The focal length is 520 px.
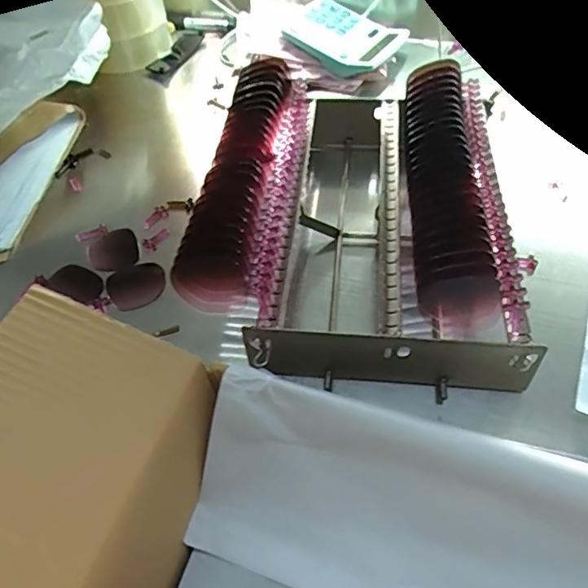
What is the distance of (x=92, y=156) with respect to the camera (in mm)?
652

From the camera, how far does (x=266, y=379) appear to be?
0.361 meters

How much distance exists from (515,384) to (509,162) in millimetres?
292

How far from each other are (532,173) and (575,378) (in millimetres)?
260

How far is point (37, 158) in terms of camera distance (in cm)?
63.4

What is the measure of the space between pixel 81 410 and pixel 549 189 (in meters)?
0.492

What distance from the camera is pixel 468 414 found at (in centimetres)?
38.9

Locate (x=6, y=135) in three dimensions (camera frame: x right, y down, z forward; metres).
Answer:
(-0.332, -0.183, 0.596)

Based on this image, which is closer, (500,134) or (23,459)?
(23,459)

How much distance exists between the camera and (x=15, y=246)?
530mm

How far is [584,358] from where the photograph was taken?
15.97 inches

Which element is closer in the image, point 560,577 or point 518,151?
point 560,577

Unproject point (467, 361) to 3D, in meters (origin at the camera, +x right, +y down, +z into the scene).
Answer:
(0.125, 0.048, 0.370)

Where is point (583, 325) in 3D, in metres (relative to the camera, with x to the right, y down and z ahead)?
(0.239, 0.026, 0.425)

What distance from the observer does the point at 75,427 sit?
337 mm

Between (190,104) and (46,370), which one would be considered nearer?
(46,370)

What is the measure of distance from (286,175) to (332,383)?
192mm

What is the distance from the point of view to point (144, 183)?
2.452 feet

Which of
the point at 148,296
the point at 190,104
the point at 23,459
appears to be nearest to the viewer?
the point at 23,459

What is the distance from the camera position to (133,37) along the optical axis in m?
0.747

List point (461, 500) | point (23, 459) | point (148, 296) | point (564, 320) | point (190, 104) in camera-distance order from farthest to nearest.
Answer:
point (190, 104) > point (148, 296) > point (564, 320) > point (461, 500) > point (23, 459)

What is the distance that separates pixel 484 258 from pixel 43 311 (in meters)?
0.302

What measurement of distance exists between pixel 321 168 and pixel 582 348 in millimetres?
361
